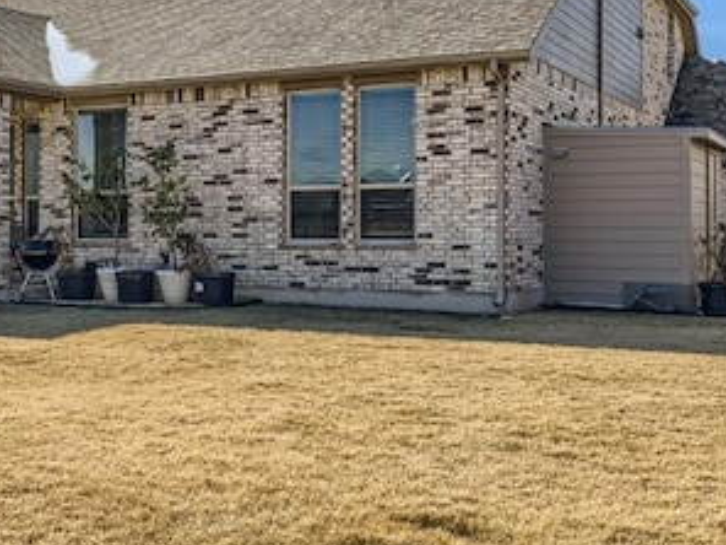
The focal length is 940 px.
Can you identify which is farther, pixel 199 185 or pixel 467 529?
pixel 199 185

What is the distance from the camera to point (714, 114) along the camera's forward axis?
19.9 m

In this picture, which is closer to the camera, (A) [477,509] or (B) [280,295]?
(A) [477,509]

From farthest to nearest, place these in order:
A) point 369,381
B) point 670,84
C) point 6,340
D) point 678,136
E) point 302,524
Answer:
point 670,84 > point 678,136 > point 6,340 > point 369,381 > point 302,524

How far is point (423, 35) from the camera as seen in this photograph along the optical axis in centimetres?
1205

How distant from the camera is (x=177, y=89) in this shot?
13.2 metres

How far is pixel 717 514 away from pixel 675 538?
0.43 m

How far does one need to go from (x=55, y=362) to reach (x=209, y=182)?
18.1 ft

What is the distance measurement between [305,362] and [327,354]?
17.8 inches

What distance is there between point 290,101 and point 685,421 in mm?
8125

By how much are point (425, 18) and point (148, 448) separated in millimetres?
8868

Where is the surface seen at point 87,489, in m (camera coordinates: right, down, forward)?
(-1.26, 0.99, 4.24)

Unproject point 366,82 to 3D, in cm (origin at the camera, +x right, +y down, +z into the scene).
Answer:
(4, -252, 1231)

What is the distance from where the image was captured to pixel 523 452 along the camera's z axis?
509 cm

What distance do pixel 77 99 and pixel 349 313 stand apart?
18.3 feet

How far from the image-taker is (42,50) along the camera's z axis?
14.7 m

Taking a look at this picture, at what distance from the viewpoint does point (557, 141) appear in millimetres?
12978

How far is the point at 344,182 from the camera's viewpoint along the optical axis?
41.1 ft

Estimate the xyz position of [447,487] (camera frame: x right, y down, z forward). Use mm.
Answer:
(379, 981, 4427)

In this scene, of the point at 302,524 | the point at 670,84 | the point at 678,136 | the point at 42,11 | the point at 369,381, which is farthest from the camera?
the point at 670,84

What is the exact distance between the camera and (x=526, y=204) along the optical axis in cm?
1251

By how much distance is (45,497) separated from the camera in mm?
4133

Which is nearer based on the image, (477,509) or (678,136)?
(477,509)
